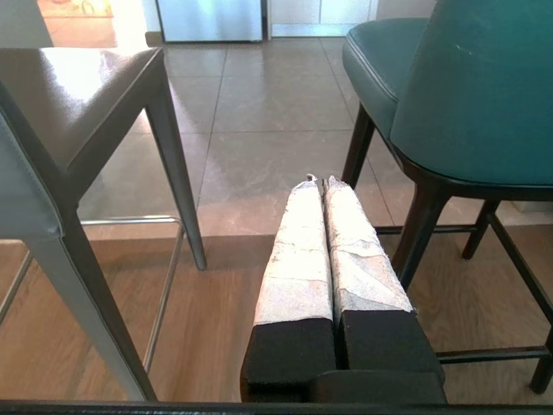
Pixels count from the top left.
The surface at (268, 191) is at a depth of 49.2 inches.
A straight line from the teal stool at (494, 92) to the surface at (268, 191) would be 37.9 inches long.
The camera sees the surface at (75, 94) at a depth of 18.9 inches.
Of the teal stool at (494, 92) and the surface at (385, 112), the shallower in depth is the teal stool at (494, 92).
